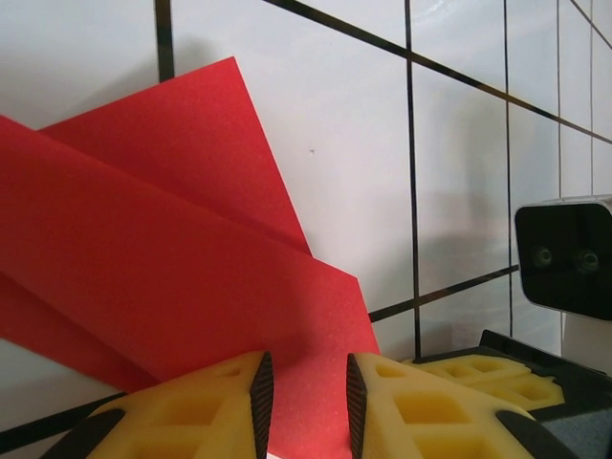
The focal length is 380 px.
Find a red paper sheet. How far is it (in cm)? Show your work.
Pixel: (184, 289)
Endpoints: (138, 366), (212, 213)
Span in the image = sqrt((212 - 138)^2 + (366 - 213)^2) = 170 px
Real span ≈ 3.5 cm
Depth = focal length * real span / span in the image = 380 * 3.5 / 170 = 7.8 cm
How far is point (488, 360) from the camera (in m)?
0.139
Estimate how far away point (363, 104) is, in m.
0.133
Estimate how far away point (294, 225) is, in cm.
10.3
